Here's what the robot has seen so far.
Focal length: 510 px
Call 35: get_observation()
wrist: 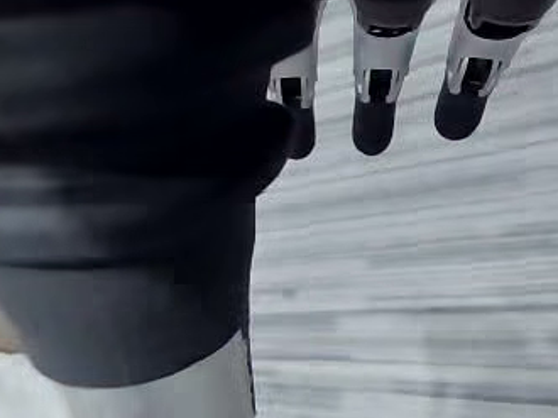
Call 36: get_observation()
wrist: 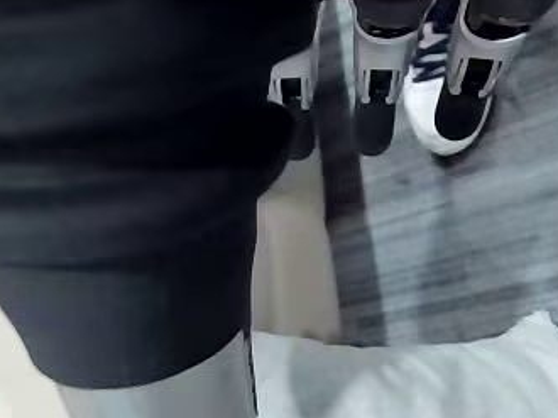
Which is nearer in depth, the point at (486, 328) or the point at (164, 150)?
The point at (164, 150) sits closer.
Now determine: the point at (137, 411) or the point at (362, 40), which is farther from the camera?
The point at (362, 40) is further away.
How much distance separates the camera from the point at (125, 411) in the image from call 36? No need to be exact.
About 6 cm from the camera.
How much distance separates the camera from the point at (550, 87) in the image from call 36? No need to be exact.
About 59 cm.
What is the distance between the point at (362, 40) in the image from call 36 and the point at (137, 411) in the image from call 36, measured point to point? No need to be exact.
It's about 11 cm.
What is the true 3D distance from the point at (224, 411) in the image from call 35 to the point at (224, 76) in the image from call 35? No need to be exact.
It's about 4 cm.
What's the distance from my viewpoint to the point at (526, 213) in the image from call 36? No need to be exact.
57 cm from the camera.
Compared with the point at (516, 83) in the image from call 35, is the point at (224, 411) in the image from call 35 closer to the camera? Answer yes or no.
Yes.
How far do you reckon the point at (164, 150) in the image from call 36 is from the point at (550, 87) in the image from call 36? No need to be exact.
64 cm
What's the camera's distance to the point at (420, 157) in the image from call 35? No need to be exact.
About 65 cm.
